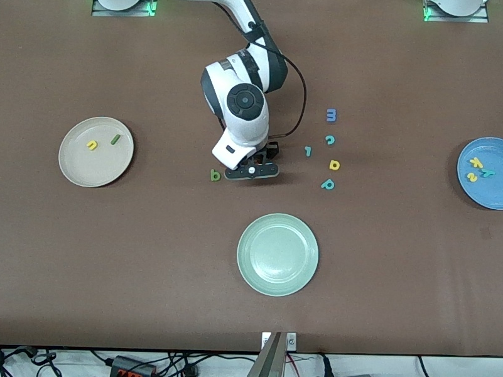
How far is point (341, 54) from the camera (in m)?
1.22
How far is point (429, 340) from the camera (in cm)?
96.5
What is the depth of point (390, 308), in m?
0.99
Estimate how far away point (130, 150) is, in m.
1.11
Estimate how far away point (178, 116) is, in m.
1.16
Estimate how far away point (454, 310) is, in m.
0.98
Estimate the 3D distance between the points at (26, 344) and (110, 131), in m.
0.55
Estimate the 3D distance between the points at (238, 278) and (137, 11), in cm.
87.3
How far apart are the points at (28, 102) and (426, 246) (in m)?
1.16
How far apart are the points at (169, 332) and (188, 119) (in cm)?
55.1
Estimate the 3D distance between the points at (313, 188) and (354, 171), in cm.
12.1
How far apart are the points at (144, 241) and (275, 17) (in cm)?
74.8
